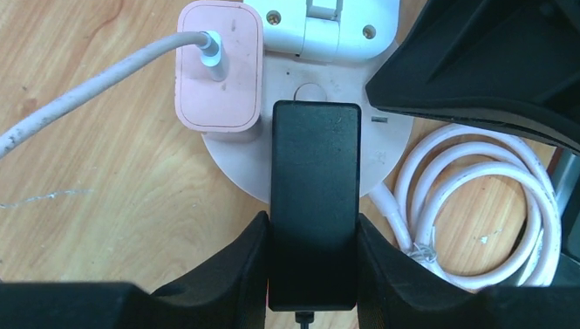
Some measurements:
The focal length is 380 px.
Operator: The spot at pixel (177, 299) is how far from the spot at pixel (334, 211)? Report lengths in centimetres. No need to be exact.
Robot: 7 cm
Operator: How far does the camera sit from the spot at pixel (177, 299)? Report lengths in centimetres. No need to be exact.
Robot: 6 cm
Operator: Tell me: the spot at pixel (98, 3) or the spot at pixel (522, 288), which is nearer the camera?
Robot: the spot at pixel (522, 288)
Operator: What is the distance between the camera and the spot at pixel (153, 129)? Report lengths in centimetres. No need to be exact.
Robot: 19 cm
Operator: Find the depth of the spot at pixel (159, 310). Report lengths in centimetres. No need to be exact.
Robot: 4 cm
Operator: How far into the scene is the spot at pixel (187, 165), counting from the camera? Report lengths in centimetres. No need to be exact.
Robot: 19 cm
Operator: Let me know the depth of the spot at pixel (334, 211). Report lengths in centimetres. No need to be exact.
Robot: 12 cm
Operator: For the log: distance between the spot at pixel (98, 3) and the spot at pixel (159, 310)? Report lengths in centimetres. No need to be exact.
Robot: 19 cm
